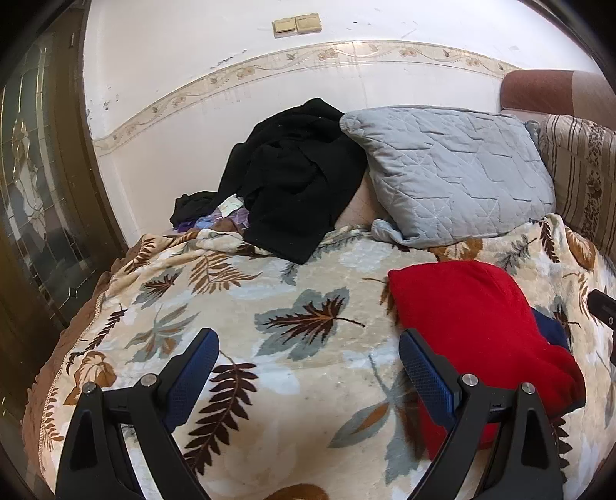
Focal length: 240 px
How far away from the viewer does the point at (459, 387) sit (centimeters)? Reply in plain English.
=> The point at (459, 387) sits about 6.2 centimeters away.
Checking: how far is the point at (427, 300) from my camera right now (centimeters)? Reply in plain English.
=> It's 26.6 centimeters away.
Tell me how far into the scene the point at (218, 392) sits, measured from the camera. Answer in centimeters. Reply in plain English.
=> Roughly 24.0 centimeters from the viewpoint.
